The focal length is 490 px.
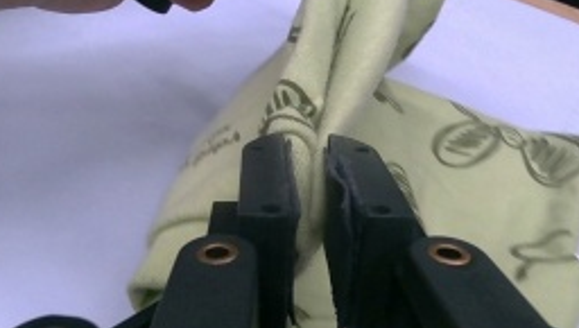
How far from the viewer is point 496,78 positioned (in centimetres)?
34.0

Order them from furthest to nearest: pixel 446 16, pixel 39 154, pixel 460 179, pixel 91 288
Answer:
pixel 446 16 → pixel 460 179 → pixel 39 154 → pixel 91 288

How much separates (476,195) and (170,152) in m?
0.149

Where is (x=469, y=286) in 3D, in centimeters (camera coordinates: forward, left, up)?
(6.5, -2.3, -1.6)

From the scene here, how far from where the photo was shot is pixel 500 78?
1.118 feet

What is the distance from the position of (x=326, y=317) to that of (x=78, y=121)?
0.518 ft

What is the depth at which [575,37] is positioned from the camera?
0.409 meters

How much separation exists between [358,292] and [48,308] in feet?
0.444

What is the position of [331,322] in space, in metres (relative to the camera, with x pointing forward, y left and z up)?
(0.179, -0.015, -0.057)

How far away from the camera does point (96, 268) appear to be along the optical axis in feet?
0.605

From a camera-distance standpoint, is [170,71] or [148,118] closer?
[148,118]

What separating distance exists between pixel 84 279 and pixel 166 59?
15.9cm

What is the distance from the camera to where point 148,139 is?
0.242 metres

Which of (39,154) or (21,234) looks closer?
(21,234)

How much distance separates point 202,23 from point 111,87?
0.096 meters

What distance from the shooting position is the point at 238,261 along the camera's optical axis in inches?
2.73

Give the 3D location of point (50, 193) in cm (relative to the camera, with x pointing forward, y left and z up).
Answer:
(20.7, 10.3, -1.3)

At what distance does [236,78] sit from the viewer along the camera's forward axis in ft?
0.971

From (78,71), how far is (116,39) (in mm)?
42

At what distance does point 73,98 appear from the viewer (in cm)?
25.7

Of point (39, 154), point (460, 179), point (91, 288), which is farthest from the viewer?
point (460, 179)

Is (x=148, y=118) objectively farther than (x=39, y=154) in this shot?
Yes

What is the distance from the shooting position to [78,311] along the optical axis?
17.1 cm
